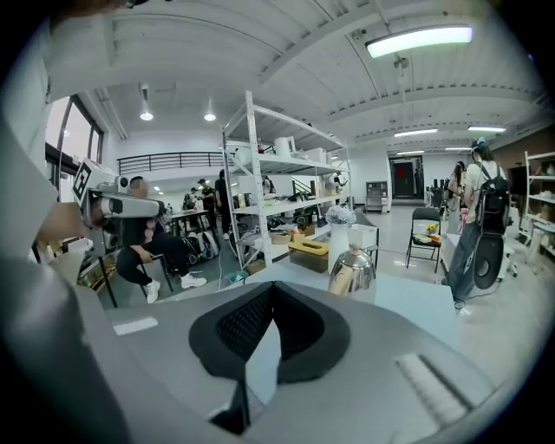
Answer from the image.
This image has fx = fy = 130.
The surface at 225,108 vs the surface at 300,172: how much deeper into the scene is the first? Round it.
About 9 ft.

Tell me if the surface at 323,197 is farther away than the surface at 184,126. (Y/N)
N.

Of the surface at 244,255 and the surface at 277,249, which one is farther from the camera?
The surface at 244,255.

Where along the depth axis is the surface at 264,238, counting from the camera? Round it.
About 3 ft.

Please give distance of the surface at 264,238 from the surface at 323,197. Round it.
About 3 ft.

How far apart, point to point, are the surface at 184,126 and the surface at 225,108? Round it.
About 8 ft.

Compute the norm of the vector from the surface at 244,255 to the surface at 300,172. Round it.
About 5 ft.

